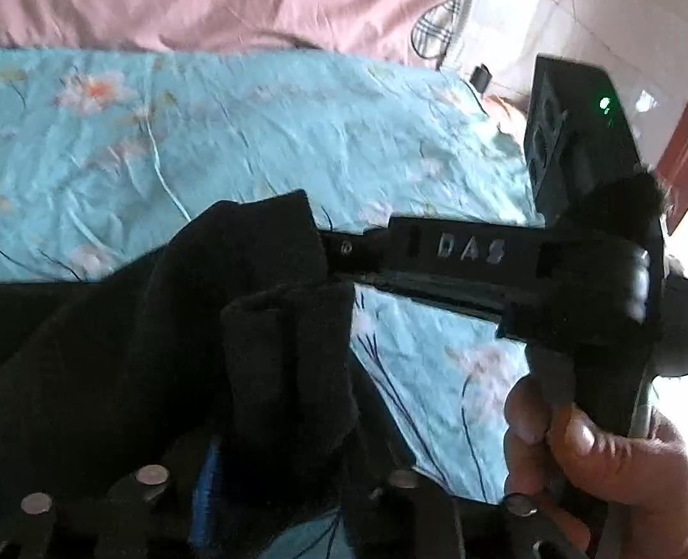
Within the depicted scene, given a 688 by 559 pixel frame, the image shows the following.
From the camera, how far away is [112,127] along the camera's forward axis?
337 mm

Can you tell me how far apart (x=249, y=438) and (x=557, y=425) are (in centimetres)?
10.2

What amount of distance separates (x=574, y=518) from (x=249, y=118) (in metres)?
0.418

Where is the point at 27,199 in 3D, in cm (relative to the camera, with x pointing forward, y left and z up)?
(24.2, 25.3, 7.2)

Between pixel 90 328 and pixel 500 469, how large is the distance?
203 mm

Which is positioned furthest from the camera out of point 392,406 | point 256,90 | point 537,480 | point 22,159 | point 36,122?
point 256,90

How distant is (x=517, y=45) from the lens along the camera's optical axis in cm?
107.0

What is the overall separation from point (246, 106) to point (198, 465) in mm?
409

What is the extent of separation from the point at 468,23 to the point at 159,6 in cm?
63.5

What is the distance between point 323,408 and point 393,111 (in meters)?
0.489

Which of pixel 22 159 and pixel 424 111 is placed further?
pixel 424 111

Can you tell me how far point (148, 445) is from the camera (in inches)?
3.97

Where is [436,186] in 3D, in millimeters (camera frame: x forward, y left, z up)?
(386, -95, 93)

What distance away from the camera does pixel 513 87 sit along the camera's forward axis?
1201 mm

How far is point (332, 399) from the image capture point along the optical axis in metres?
0.093

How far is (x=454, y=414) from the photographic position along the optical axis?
204mm

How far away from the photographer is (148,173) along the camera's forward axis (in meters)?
0.298

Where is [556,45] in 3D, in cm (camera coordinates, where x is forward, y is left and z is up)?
(113.9, -83.6, 87.2)

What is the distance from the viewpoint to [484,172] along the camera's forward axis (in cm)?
43.9

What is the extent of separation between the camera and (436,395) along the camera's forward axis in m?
0.211

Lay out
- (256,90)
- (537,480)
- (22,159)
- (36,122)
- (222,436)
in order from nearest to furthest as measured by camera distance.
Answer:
(222,436), (537,480), (22,159), (36,122), (256,90)

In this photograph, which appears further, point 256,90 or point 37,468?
point 256,90

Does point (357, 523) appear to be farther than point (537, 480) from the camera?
No
